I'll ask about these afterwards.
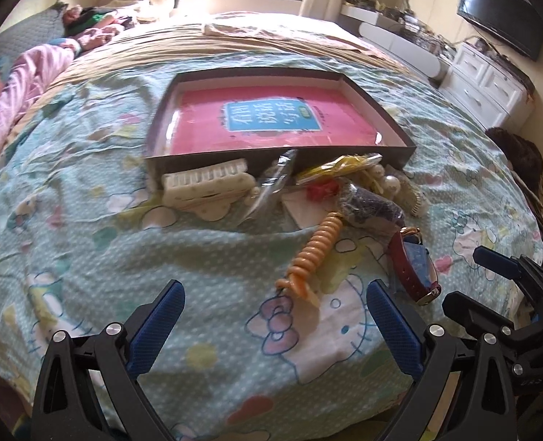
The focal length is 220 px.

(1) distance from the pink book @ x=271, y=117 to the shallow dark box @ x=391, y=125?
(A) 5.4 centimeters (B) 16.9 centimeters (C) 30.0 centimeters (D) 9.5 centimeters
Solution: B
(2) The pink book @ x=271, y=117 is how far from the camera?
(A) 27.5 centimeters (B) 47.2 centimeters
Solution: A
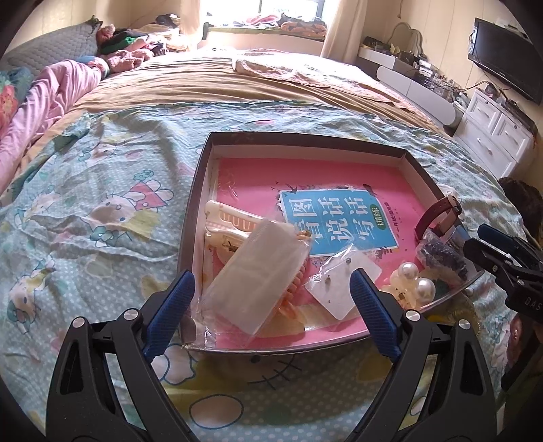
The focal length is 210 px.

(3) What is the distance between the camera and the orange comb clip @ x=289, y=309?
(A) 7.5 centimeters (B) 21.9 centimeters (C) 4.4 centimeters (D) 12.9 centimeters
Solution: D
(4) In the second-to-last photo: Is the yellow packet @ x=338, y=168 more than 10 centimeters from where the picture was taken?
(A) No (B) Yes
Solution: B
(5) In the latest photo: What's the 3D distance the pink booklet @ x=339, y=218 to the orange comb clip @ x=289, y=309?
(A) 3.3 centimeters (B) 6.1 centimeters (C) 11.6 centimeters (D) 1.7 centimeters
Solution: C
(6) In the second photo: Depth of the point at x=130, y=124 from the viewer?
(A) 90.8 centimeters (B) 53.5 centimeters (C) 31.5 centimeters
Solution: C
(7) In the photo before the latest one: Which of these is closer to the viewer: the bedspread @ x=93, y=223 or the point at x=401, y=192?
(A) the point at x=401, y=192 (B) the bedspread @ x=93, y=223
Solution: B
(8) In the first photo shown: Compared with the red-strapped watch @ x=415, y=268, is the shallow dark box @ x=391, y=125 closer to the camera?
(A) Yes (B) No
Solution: B
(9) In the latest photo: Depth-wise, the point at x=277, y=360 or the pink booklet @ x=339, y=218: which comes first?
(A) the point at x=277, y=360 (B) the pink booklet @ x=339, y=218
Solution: A
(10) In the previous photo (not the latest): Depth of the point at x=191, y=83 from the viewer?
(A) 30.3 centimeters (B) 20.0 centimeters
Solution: A
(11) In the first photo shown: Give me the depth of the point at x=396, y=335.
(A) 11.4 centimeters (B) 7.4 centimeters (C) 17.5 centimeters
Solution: B
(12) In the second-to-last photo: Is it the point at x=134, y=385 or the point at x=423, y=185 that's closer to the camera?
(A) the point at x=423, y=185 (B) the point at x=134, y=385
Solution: B
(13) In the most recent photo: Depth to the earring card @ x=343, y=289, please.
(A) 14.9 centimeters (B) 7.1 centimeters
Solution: A
